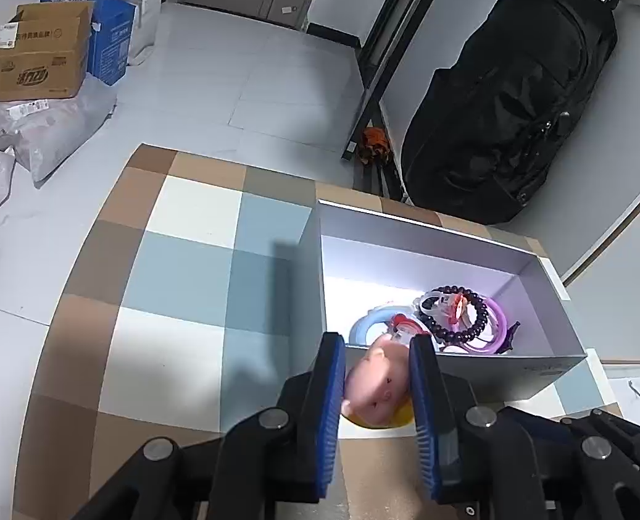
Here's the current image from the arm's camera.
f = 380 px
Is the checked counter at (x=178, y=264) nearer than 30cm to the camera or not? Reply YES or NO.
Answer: YES
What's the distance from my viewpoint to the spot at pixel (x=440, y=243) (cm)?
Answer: Close to 24.7cm.
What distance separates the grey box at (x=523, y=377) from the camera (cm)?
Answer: Roughly 20.1cm.
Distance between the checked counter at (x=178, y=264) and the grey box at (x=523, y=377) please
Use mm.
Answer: Somewhere around 226mm.
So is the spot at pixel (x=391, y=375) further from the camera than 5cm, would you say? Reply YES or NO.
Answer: YES
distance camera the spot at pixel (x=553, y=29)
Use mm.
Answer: Its depth is about 361mm.
